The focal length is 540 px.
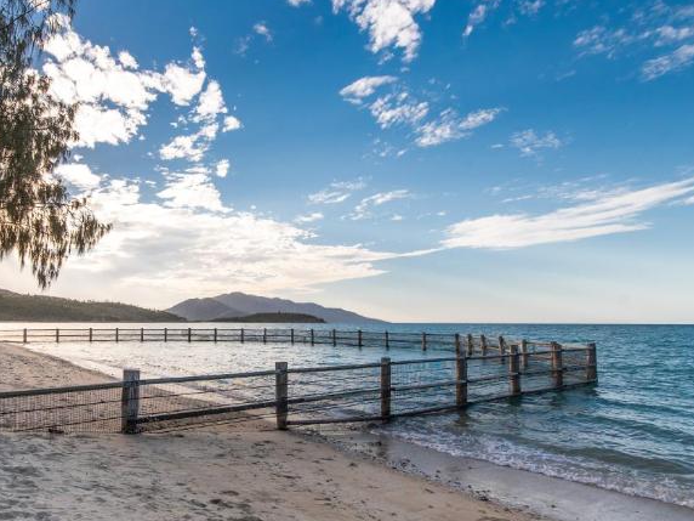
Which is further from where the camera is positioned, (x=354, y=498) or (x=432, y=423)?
(x=432, y=423)

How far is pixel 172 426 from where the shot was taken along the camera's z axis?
9804mm

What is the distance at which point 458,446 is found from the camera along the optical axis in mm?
11061

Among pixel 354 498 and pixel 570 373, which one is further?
pixel 570 373

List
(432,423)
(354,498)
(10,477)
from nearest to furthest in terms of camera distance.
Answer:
(10,477) → (354,498) → (432,423)

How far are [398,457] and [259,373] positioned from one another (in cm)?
299

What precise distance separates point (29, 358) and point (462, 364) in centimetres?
1851

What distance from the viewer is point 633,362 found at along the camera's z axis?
34.6 m

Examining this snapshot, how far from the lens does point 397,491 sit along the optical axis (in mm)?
7451

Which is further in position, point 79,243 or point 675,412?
point 675,412

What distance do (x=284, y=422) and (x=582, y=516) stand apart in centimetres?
556

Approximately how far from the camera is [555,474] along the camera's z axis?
9.52m

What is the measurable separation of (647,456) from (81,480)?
404 inches

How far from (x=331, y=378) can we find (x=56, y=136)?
520 inches

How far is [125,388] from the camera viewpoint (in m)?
8.60

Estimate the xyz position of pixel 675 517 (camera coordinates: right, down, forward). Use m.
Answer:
(4.24, 3.43, 7.79)

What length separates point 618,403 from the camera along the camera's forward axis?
17.4 metres

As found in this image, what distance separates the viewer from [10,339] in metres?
41.7

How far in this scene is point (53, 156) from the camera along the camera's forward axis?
13.3 m

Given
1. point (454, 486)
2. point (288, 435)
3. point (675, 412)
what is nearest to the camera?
point (454, 486)

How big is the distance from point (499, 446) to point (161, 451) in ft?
22.2

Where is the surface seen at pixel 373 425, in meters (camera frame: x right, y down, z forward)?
(0.51, 3.82, 12.52)

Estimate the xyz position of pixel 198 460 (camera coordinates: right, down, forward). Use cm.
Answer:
(-221, 295, 756)
